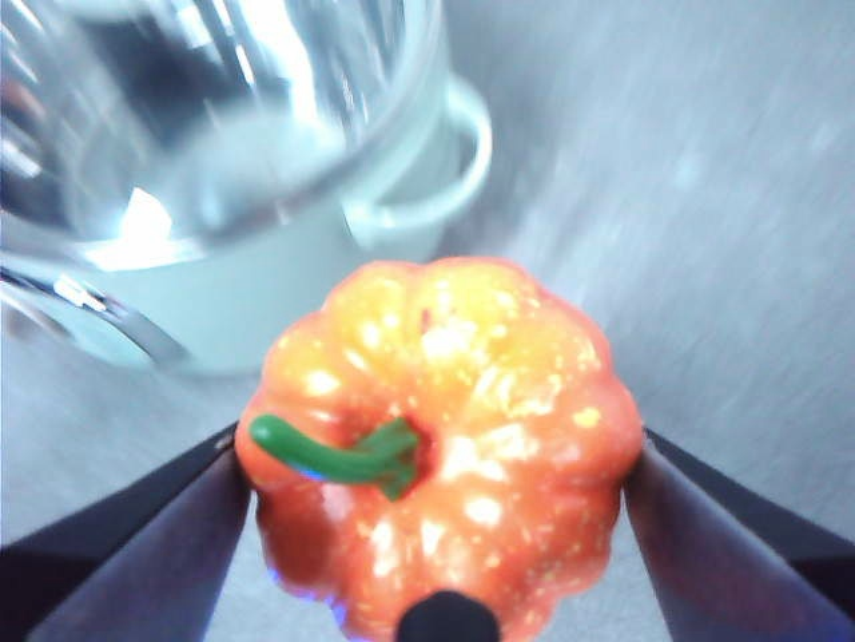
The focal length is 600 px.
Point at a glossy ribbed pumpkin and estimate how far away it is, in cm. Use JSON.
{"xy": [449, 463], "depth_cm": 10.2}
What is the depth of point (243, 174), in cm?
36.9
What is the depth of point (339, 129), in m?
0.374
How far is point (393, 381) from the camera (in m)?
0.107
